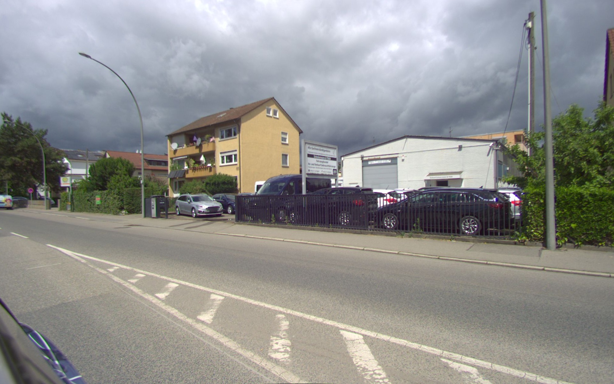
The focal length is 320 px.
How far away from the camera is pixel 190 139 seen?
39.7 m

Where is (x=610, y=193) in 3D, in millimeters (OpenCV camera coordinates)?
(7065, 53, 7316)

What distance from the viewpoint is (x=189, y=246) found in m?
9.67

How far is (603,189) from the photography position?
7.51m

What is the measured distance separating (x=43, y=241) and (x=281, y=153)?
28.9 m

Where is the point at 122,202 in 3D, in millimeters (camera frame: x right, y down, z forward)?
(-14097, 867, 25049)

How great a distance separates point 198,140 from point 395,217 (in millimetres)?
30577

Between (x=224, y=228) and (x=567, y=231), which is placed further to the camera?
(x=224, y=228)

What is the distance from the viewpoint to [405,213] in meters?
10.4

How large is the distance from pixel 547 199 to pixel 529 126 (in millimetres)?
2564

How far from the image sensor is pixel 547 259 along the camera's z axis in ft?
22.4

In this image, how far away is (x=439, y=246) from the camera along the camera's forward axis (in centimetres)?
857

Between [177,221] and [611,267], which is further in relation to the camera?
[177,221]

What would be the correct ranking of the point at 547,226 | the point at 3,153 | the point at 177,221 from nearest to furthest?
the point at 547,226 → the point at 177,221 → the point at 3,153

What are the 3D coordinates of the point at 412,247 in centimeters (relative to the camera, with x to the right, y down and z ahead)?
(299, 148, 865)

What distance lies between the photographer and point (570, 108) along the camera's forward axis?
884cm

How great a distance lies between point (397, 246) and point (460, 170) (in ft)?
74.7

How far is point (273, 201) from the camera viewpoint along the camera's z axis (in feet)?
46.1

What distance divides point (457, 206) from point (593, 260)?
333 centimetres

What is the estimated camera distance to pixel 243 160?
3371 centimetres

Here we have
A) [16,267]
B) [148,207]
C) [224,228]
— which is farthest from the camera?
[148,207]

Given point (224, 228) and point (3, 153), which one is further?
point (3, 153)

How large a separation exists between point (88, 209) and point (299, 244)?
26962mm
